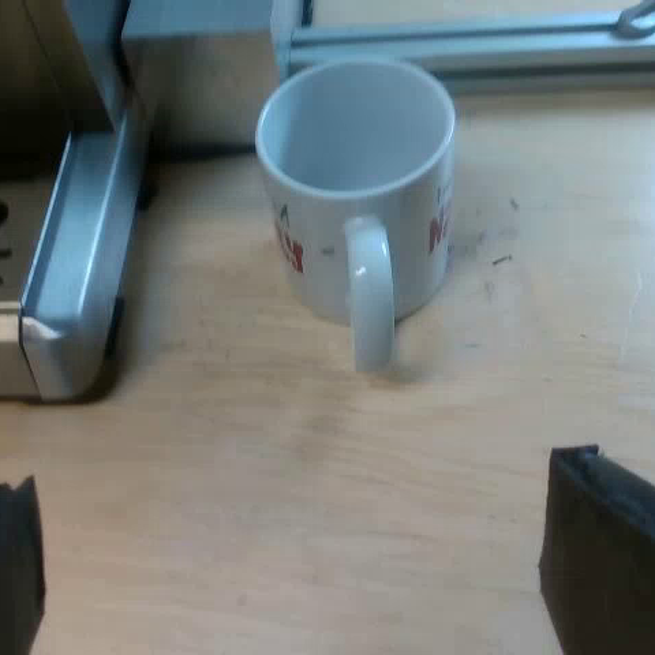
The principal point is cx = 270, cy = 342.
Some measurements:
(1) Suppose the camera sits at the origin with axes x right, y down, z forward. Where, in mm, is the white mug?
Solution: 42, -93, 402
